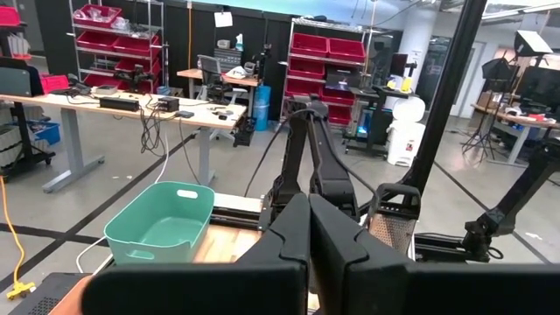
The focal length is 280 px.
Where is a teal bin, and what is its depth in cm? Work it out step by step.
Pixel: (156, 231)
Edge pixels: (106, 224), (208, 221)
Span in the image = sqrt((208 - 106)**2 + (224 - 221)**2) = 102 px
True span ~ 27.4 cm
Distance from the camera = focal length * true span / span in the image = 280 * 27.4 / 102 = 75.2 cm
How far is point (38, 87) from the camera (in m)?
2.122
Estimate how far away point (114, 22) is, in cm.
425.4
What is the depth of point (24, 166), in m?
2.513
